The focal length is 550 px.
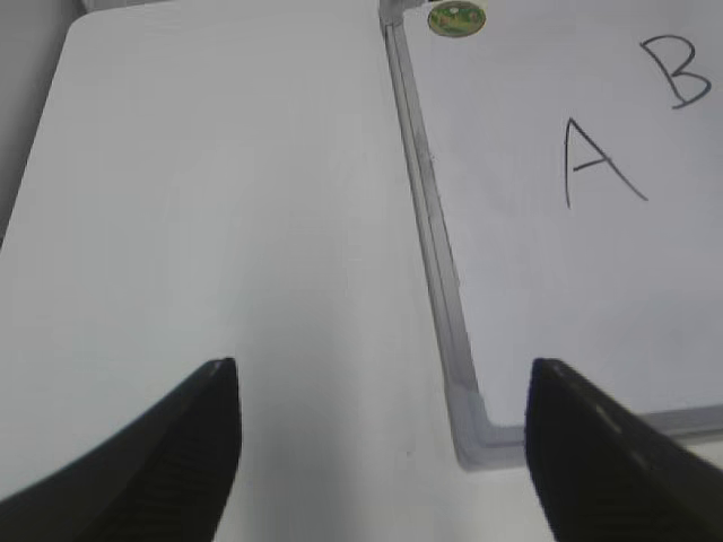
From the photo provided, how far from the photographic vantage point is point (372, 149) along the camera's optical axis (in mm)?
467

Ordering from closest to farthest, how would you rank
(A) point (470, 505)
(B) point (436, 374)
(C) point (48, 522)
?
(C) point (48, 522), (A) point (470, 505), (B) point (436, 374)

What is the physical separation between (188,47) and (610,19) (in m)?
0.41

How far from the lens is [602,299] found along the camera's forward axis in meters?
0.37

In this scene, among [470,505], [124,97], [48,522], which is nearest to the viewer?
[48,522]

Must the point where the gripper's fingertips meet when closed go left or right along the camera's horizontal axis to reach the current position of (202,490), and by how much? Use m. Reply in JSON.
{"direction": "left", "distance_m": 0.031}

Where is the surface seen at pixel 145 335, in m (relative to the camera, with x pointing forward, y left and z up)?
(0.397, 0.154, -0.059)

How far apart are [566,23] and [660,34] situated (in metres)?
0.08

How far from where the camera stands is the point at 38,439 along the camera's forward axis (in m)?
0.36

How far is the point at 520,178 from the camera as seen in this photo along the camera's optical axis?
430 millimetres

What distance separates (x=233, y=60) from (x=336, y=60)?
0.335 feet

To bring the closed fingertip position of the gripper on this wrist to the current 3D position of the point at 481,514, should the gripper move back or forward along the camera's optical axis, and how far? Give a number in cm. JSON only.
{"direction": "forward", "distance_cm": 19.7}

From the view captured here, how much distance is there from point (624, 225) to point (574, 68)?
0.542ft

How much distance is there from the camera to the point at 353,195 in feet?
1.46

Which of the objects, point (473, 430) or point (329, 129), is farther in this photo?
point (329, 129)

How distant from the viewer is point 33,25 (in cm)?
57.7

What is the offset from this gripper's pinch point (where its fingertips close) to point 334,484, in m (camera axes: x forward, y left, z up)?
(0.213, 0.019, -0.103)

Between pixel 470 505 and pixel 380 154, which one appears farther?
pixel 380 154

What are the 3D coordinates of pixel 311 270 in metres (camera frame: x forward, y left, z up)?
(0.413, 0.037, -0.013)

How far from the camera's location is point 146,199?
463 millimetres

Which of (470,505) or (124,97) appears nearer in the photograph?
(470,505)

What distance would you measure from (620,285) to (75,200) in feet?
1.41

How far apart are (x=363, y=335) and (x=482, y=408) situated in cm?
9.2

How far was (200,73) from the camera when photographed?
1.778ft

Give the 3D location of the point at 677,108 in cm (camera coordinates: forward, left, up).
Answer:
(45.0, -25.3, 11.5)

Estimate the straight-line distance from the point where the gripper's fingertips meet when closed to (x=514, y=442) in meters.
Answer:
0.24

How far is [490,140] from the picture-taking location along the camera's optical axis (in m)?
0.45
